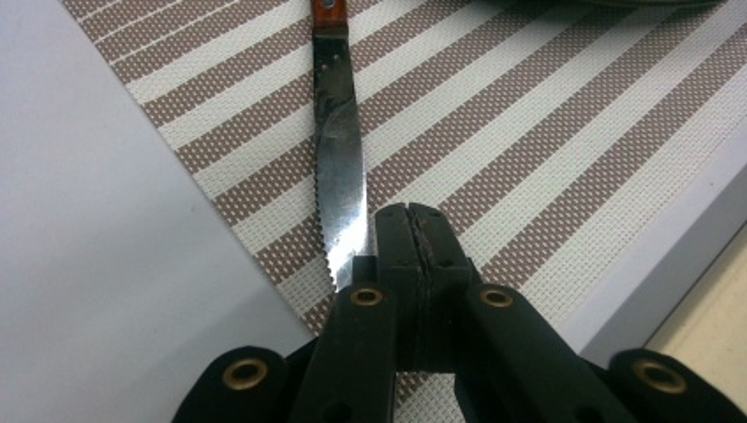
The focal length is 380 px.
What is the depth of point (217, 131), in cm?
12.7
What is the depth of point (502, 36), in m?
0.15
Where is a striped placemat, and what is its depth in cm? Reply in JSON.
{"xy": [550, 110], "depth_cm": 13.8}
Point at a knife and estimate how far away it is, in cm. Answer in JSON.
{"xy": [340, 171], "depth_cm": 11.8}
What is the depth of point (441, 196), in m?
0.12
